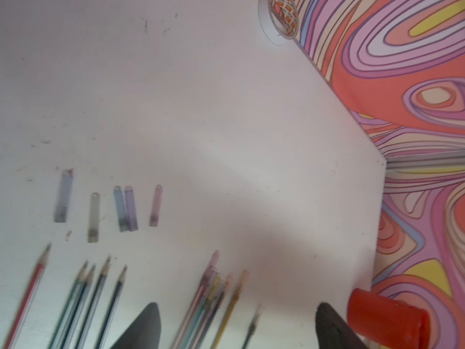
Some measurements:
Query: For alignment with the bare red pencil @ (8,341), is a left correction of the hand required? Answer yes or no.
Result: Yes
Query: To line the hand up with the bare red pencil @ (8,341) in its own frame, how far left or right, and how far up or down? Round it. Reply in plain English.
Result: The sideways and vertical offset from the gripper's axis to the bare red pencil @ (8,341) is 8 in left and 6 in down.
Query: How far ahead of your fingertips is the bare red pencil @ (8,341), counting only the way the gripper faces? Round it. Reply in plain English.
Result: Along the gripper's pointing direction, the bare red pencil @ (8,341) lies ahead of the fingertips by 3 in.
